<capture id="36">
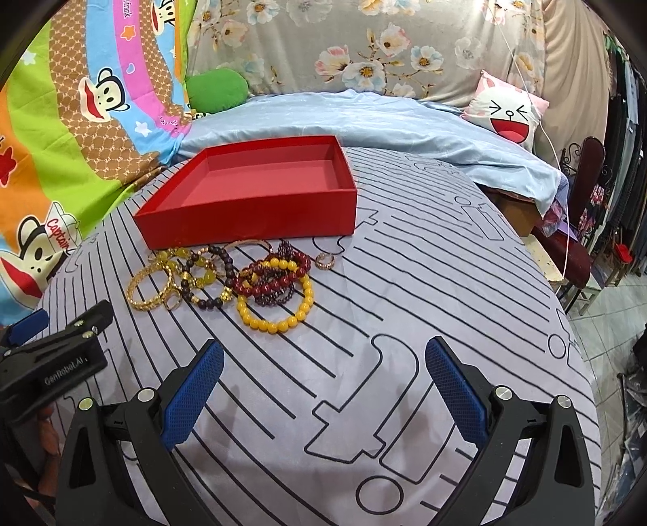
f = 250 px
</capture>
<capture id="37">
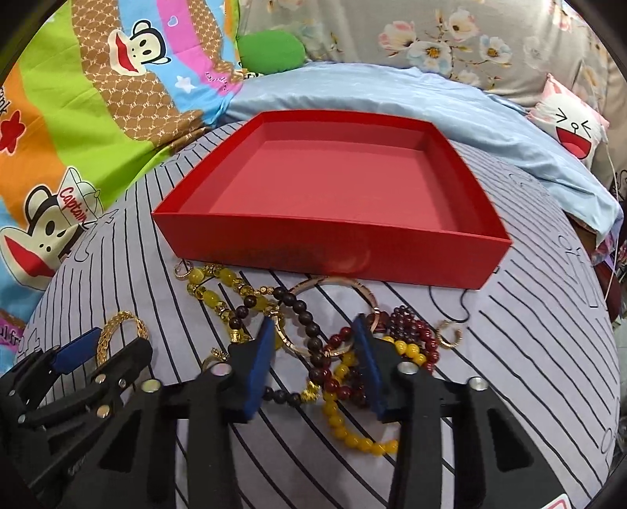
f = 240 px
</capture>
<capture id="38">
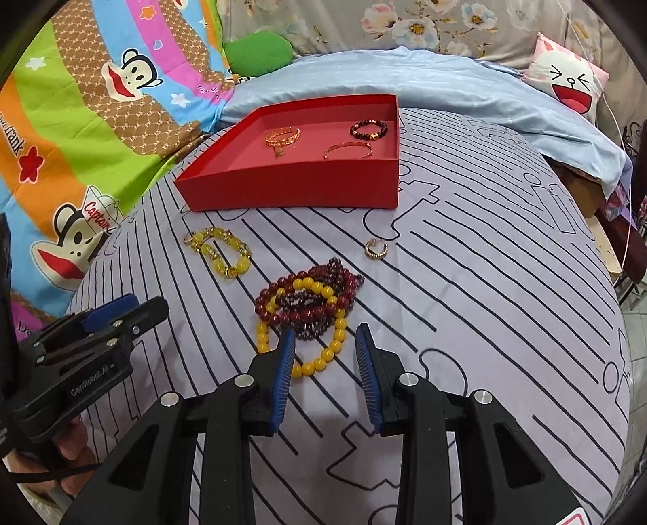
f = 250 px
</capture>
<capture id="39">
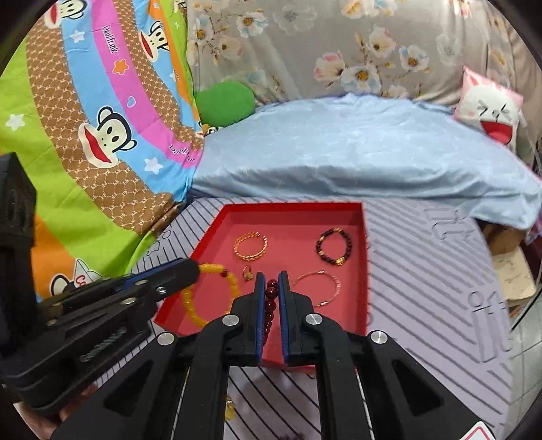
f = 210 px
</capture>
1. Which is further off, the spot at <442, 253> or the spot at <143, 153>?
The spot at <143, 153>.
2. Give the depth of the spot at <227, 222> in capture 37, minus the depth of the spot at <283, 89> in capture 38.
-35.9 centimeters.
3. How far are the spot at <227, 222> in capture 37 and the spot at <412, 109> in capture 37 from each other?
44.7 centimeters.
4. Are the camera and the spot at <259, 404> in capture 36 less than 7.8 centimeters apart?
No.
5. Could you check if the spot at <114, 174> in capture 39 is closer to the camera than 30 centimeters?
No.
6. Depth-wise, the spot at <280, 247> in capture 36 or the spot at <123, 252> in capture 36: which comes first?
The spot at <280, 247> in capture 36.
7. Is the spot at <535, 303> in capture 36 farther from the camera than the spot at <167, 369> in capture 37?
Yes.
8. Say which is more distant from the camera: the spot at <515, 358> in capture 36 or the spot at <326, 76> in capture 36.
The spot at <326, 76> in capture 36.
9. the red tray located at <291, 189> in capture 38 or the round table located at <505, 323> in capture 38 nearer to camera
The round table.
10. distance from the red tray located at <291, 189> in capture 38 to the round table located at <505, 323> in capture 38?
20.5 centimeters.
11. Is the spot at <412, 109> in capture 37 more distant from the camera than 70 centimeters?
No.
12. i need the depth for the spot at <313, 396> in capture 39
16.3 centimeters.
